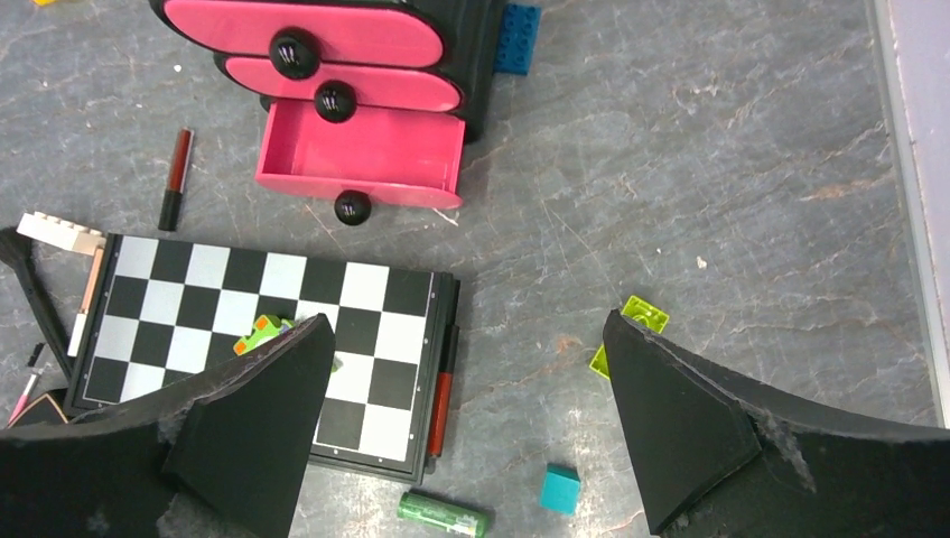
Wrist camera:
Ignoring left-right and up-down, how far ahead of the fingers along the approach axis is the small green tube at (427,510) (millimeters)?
9 mm
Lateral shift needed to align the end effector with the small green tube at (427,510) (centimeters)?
3.3 cm left
